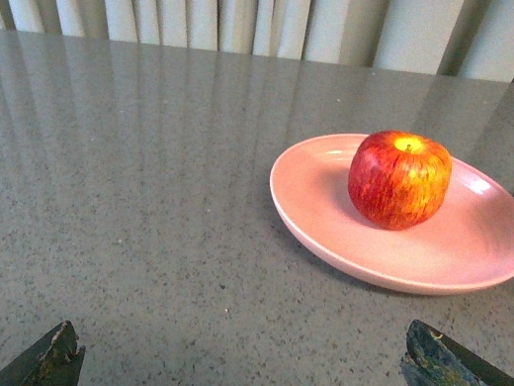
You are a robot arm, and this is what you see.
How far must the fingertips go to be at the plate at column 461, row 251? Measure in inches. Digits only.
10.6
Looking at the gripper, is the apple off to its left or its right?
right
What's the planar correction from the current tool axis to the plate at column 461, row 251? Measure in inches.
right 7.4 and down 3.3
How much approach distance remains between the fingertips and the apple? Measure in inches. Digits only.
7.1
